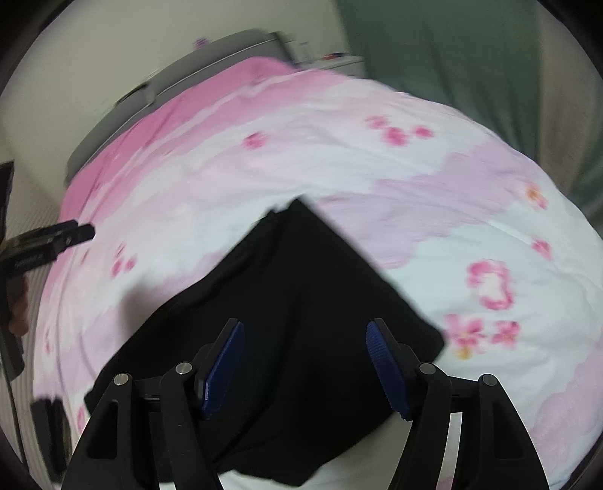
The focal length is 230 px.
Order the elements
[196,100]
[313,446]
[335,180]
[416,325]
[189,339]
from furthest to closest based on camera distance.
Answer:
1. [196,100]
2. [335,180]
3. [189,339]
4. [416,325]
5. [313,446]

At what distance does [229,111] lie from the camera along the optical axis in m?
0.611

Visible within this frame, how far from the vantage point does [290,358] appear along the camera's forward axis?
213 mm

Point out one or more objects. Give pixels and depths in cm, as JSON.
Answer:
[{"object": "pink floral bedsheet", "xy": [377, 158], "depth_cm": 31.4}]

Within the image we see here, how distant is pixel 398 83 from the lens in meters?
1.156

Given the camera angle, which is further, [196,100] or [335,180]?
[196,100]

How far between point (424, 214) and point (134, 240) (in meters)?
0.506

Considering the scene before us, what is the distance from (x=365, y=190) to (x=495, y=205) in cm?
19.4

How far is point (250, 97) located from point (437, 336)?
2.647 feet

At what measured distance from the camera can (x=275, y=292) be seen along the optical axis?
0.819ft

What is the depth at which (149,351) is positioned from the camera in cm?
24.1

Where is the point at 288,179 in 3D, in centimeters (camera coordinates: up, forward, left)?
(12.0, 33.6, 2.2)

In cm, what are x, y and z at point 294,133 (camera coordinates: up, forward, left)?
(24.1, 40.3, 1.6)

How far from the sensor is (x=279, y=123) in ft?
1.475

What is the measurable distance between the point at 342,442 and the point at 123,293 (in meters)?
0.399

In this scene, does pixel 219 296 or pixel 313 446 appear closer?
pixel 313 446

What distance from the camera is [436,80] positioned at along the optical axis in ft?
2.945

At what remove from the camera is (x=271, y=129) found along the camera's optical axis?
0.442 metres
